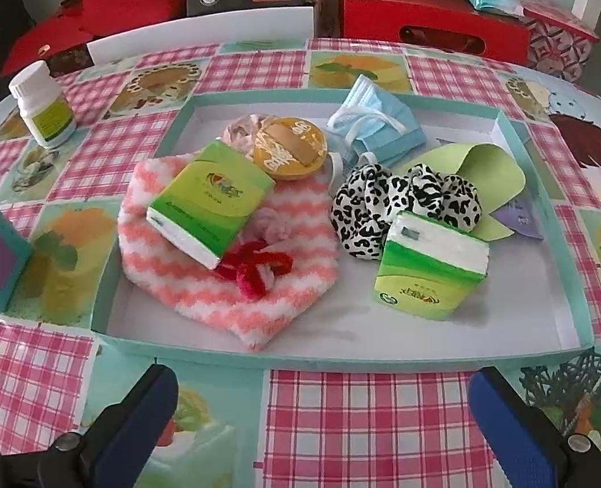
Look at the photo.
**Camera distance of the teal tray at 538,281 in mm? Roughly is fine. Tell me briefly.**
Approximately 196 mm.

**Camera distance of the pink-and-white fuzzy cloth at 192,287 in mm? Roughly is fine. Tell me briefly.**
Approximately 199 mm.

**Camera distance of the surface at 402,470 in mm? Roughly is fine. Tell me briefly.**
Approximately 142 mm.

**Camera distance of the surface at 381,235 in mm? Roughly is fine. Tell me briefly.**
Approximately 196 mm.

**Camera distance of the surface at 434,183 in mm? Roughly is fine. Tell me briefly.**
Approximately 180 mm.

**Camera distance of the surface at 136,267 in mm? Roughly is fine. Tell me briefly.**
Approximately 191 mm.

